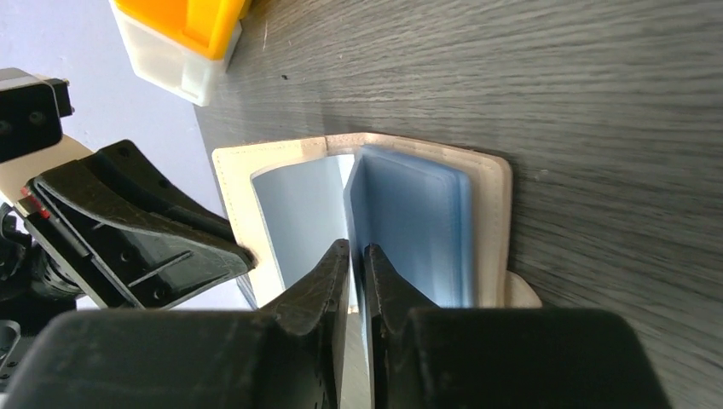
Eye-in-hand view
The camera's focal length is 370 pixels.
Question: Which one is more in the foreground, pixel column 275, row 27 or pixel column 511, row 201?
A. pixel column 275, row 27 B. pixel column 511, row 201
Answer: B

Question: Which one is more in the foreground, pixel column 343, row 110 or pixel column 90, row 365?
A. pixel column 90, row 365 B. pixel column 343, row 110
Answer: A

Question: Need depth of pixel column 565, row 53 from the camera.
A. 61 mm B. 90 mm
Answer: B

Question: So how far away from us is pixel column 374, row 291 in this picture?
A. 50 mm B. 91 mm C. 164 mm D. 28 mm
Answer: B

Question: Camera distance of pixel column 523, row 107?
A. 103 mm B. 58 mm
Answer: A

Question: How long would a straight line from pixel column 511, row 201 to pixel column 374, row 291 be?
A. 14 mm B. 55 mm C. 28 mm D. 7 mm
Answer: B

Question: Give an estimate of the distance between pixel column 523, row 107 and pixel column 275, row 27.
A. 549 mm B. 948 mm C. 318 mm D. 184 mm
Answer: D

